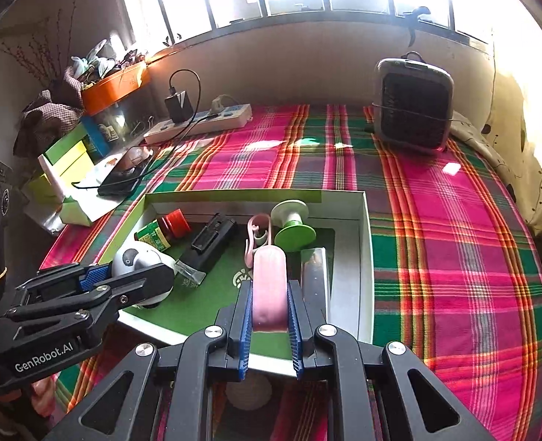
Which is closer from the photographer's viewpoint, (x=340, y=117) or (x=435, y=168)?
(x=435, y=168)

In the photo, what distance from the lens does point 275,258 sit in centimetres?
12.0

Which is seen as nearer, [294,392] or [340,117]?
[294,392]

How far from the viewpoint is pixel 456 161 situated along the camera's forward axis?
254 mm

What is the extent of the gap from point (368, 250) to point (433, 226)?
0.101m

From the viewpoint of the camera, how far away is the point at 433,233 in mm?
180

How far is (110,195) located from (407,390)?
0.415m

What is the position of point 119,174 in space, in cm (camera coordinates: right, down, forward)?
(-26.8, -8.4, 33.2)

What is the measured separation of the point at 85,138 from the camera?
0.441m

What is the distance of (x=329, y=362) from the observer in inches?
2.49

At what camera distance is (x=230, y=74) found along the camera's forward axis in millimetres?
474

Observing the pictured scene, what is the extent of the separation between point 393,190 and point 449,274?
11.5 centimetres

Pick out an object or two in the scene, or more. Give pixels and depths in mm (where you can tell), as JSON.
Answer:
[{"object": "tray", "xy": [366, 263]}, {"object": "grey gadget", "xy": [137, 260], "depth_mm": 127}, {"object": "silver bar", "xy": [316, 278], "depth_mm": 161}]

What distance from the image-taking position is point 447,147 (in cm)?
28.2

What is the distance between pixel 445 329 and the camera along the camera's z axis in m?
0.119

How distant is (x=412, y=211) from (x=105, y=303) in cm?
26.2

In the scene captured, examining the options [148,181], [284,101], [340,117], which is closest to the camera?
[148,181]

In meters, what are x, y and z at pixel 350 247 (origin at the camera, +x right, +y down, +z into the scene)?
(0.068, 0.022, 0.185)
